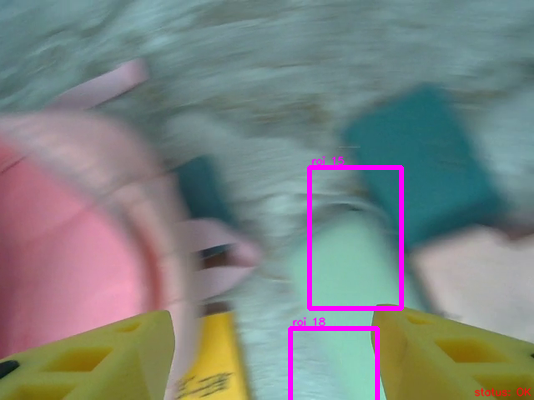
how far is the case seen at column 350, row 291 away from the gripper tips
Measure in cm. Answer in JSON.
{"result_cm": 13.7}
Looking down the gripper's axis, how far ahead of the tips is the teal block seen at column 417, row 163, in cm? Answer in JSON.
{"result_cm": 15.2}
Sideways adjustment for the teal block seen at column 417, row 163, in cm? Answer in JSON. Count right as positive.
{"right_cm": 10.7}
